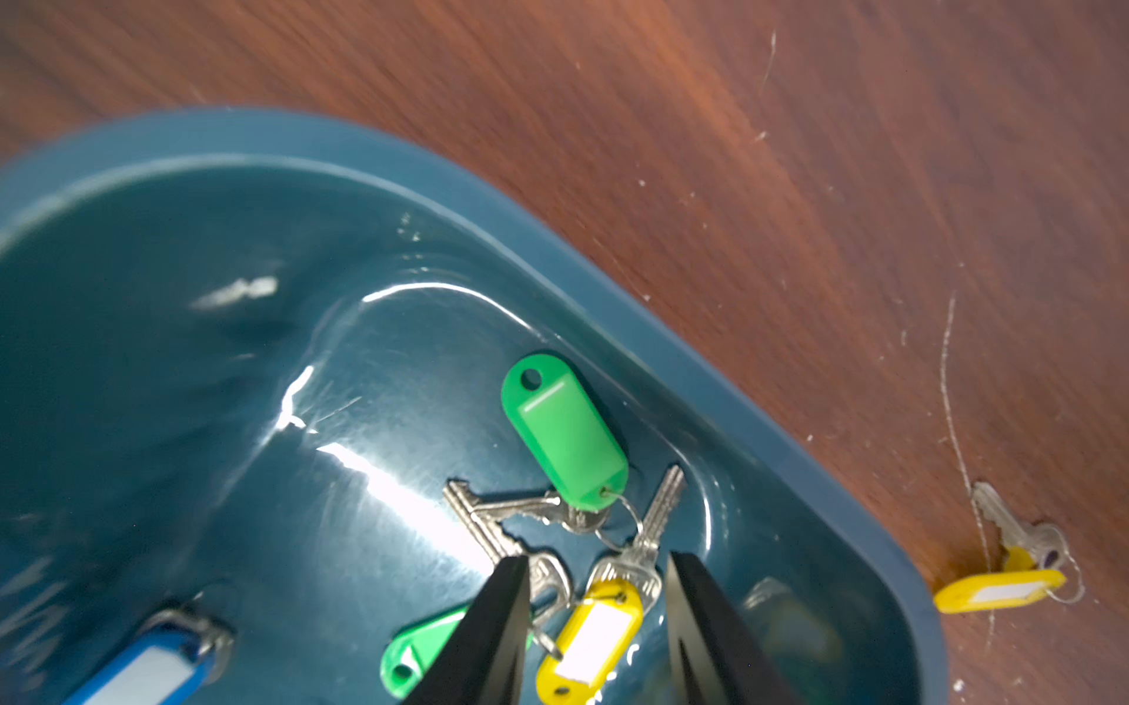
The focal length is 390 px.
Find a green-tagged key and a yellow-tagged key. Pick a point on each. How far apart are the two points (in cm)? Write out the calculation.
Green-tagged key: at (550, 409), depth ≈ 11.8 cm
Yellow-tagged key: at (605, 623), depth ≈ 12.9 cm
Gap in the image plane ≈ 6.9 cm
Depth gap = 12.9 - 11.8 = 1.1 cm
Total distance = sqrt(gap in the image plane^2 + depth gap^2) = sqrt(6.9^2 + 1.1^2) = 7.0 cm
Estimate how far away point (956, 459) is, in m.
0.147
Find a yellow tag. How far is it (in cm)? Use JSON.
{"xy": [1013, 588], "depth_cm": 14.8}
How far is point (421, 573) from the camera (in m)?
0.125
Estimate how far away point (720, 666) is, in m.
0.063
